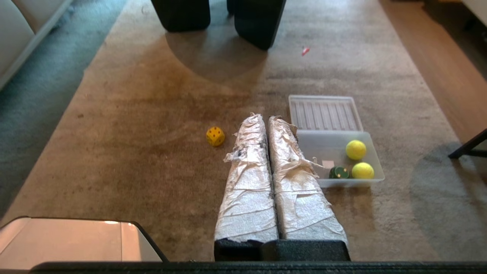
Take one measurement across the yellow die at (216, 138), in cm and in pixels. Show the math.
Real span ≈ 7.0 cm
Opposite edges: (213, 126), (218, 146)
Apparent span = √((218 - 213)² + (146 - 126)²) = 21 px
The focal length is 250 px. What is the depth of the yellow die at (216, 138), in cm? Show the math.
Distance = focal length × real span / apparent span = 250 × 7.0 / 21 = 83.3 cm
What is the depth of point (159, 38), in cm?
122.7
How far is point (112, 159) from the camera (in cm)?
84.0
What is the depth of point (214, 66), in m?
1.116
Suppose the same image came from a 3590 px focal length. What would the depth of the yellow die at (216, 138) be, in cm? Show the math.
Distance = focal length × real span / apparent span = 3590 × 7.0 / 21 = 1196.7 cm
